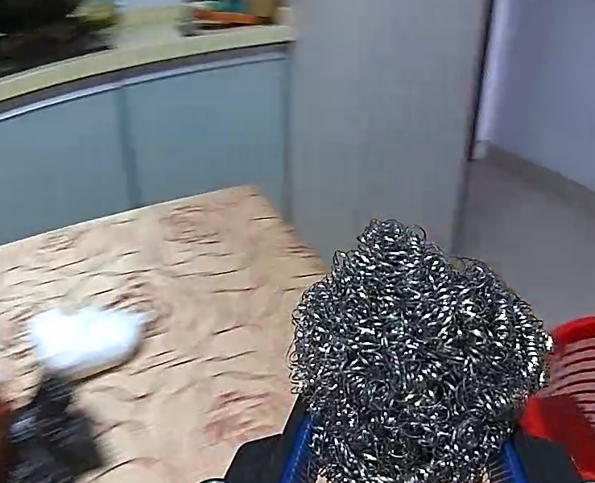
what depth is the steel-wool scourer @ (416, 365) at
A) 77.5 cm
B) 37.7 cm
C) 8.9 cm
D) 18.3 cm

C) 8.9 cm

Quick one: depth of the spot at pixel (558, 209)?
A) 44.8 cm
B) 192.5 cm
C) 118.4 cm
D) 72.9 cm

B) 192.5 cm

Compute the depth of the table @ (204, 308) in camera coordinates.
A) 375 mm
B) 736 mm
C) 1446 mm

A) 375 mm

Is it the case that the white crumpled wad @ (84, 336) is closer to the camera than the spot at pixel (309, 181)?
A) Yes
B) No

A) Yes

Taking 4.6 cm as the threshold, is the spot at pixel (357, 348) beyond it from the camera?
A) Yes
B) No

A) Yes

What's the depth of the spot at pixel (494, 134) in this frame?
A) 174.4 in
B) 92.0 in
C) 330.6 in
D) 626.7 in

B) 92.0 in

